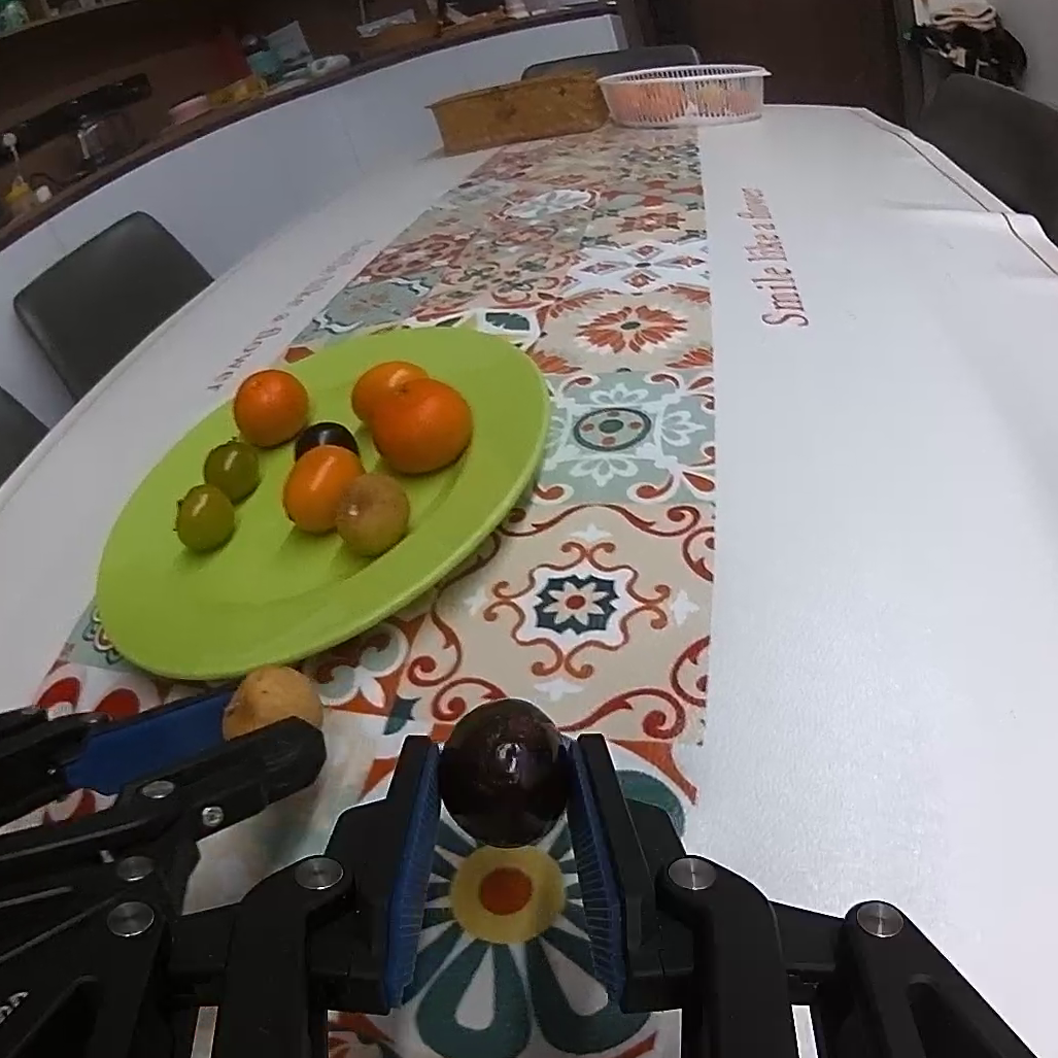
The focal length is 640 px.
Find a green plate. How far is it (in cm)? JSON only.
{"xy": [278, 594], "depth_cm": 23.0}
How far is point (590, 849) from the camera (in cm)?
9.2
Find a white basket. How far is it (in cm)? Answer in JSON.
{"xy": [702, 93], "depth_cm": 63.3}
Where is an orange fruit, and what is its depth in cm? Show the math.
Pixel: (421, 428)
Edges: (383, 455), (463, 398)
Apparent size = √((463 - 383)² + (455 - 398)²) = 98 px
Real size ≈ 3.8 cm
Distance from the camera = focal length · real size / apparent size = 640 · 3.8 / 98 = 24.8 cm
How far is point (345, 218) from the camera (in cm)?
69.1
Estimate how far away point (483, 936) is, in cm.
13.6
